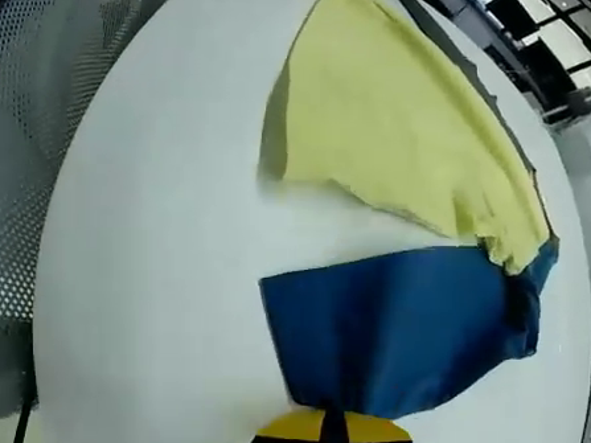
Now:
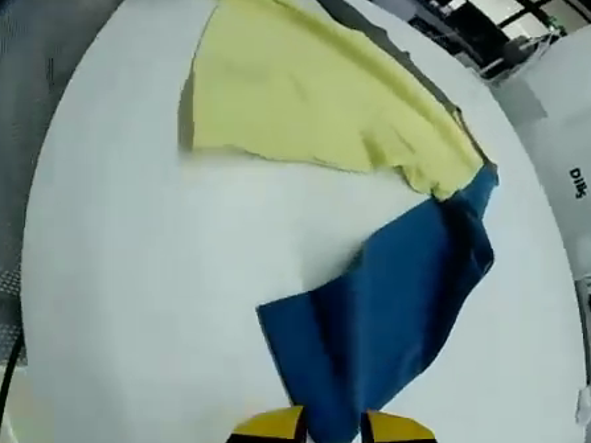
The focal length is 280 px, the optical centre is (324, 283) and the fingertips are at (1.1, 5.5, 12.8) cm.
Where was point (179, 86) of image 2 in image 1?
[266, 90]
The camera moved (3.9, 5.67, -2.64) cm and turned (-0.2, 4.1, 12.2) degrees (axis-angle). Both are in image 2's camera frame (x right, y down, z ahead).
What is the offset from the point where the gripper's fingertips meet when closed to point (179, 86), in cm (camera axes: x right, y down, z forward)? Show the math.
Same point in image 1: (266, 90)
Lens distortion: too large to triangulate
Depth ≈ 13.9 cm
Right of the camera ≈ -10.1 cm
Down from the camera ≈ -13.8 cm
From the fingertips = (right, down, depth) - fingertips = (-10.1, -13.8, 13.9) - (1.1, 5.5, 12.8) = (-11.2, -19.3, 1.1) cm
Between the fingers? no
